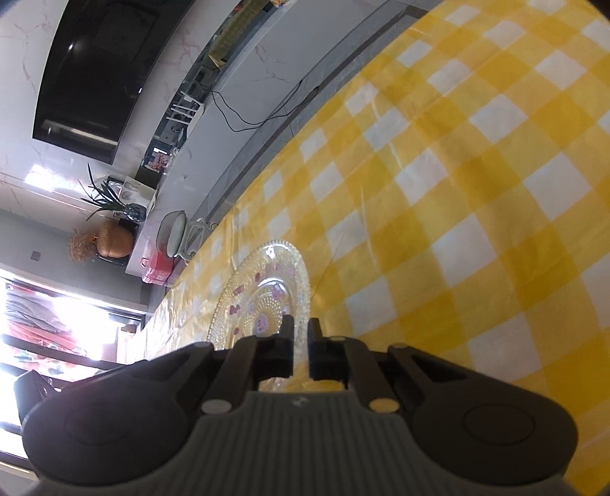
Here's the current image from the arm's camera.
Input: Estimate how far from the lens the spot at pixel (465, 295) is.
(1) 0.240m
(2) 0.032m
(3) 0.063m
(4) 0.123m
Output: 4
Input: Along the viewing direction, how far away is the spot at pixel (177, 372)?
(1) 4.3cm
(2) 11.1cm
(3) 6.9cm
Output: 3
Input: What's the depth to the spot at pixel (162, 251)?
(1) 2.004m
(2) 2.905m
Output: 1
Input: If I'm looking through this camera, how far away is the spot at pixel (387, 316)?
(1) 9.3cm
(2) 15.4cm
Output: 2
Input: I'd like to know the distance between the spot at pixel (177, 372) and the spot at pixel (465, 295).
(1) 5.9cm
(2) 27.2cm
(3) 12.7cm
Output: 3
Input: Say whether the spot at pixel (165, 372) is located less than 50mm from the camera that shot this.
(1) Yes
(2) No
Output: 2
